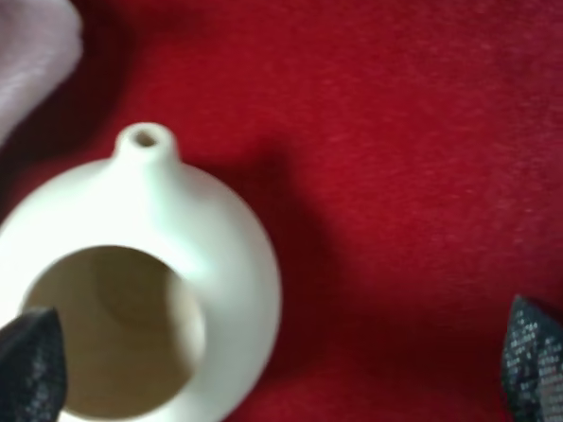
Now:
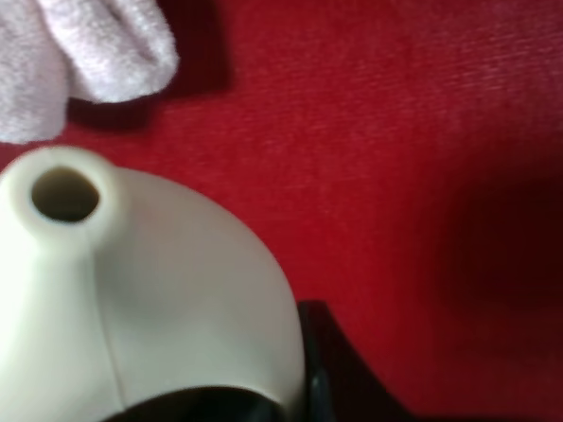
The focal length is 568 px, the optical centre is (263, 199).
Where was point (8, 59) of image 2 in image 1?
out of view
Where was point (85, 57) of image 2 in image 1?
out of view
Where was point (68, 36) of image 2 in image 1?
out of view
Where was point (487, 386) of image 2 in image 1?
out of view
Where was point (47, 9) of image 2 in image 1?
out of view
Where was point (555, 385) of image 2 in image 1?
out of view
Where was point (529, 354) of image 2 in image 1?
out of view
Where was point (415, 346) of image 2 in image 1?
out of view
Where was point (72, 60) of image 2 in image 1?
out of view
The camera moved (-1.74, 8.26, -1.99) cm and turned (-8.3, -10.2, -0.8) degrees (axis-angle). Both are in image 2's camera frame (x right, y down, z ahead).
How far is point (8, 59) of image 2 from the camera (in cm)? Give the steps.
Same point in image 1: out of view, so can't triangulate
Estimated depth ≈ 19.6 cm
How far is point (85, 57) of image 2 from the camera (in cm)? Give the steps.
Same point in image 1: out of view, so can't triangulate
Estimated depth ≈ 20.4 cm
